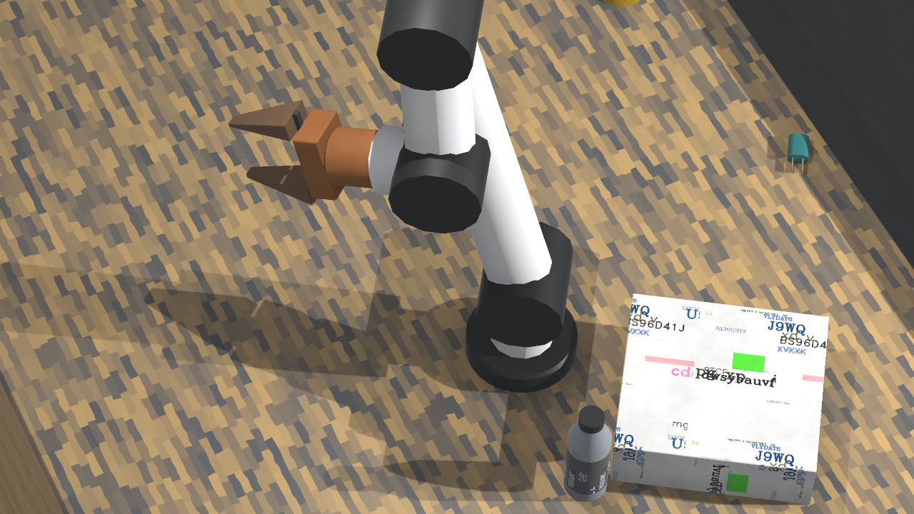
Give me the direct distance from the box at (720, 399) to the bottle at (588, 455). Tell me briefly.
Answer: About 0.6 ft, straight-line.
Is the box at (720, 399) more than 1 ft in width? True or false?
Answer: false
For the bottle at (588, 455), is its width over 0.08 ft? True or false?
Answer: true
